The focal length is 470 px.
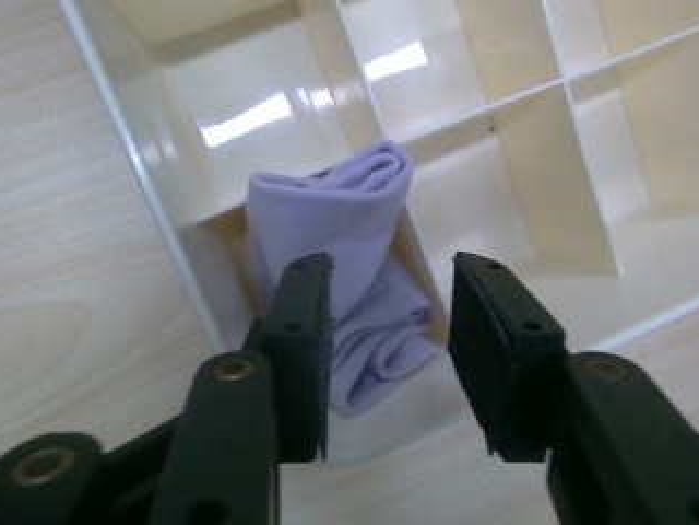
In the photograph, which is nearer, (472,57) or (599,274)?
(599,274)

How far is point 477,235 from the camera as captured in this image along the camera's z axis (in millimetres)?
189

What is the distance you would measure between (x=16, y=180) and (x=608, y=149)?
22.4cm

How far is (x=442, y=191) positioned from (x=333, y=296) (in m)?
0.07

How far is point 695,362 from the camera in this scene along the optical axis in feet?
0.71

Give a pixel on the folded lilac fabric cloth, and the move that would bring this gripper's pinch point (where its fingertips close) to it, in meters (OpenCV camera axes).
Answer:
[341,257], offset (-0.011, -0.008, 0.012)

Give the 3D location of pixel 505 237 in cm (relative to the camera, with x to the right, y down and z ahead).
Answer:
(6.3, -1.0, 19.1)

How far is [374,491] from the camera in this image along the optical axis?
196 mm

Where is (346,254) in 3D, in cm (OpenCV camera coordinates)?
(-0.1, -0.2, 13.0)

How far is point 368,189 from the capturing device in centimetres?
11.6

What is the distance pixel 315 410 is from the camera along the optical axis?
2.93 inches

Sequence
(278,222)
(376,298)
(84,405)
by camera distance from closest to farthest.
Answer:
1. (278,222)
2. (376,298)
3. (84,405)

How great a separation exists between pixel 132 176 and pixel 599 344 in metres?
0.15

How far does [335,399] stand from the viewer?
5.05 inches

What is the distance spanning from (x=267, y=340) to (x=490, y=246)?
0.14 meters

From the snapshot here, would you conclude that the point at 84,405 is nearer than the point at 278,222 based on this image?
No

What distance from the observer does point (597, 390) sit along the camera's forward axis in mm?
64

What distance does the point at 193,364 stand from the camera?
0.579ft
